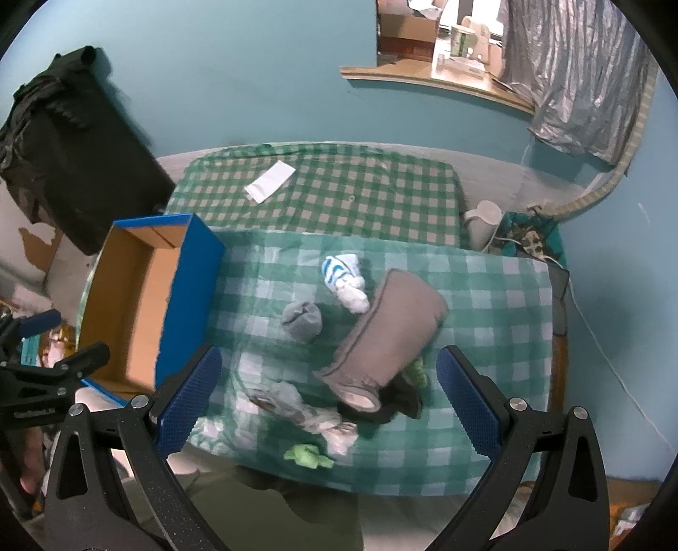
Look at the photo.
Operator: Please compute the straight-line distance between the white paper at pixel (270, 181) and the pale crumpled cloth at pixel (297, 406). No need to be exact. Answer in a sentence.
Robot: A string stretched from the white paper at pixel (270, 181) to the pale crumpled cloth at pixel (297, 406) would measure 0.84 metres.
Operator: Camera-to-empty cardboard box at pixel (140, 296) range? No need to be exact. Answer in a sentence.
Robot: The estimated depth of the empty cardboard box at pixel (140, 296) from the camera is 0.43 metres.
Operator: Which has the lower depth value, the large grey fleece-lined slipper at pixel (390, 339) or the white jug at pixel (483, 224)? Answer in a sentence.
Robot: Looking at the large grey fleece-lined slipper at pixel (390, 339) and the white jug at pixel (483, 224), what sits nearer the lens is the large grey fleece-lined slipper.
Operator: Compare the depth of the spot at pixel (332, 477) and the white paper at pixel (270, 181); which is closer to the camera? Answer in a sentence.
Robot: Between the spot at pixel (332, 477) and the white paper at pixel (270, 181), the one closer to the camera is the spot at pixel (332, 477).
